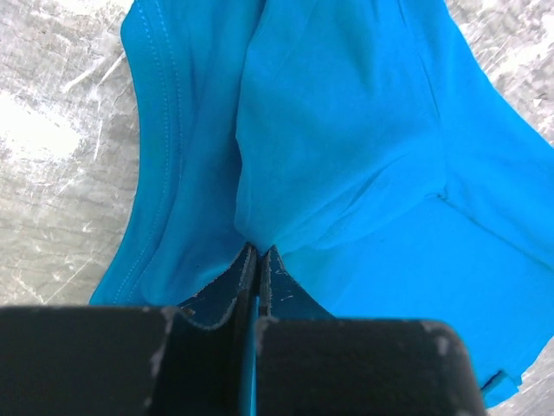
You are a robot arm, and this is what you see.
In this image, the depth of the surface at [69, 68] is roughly 152 mm.
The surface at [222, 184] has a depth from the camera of 194 mm.
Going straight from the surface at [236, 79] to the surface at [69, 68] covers 77 mm.
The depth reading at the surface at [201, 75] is 171 mm.
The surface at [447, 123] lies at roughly 235 mm from the camera.
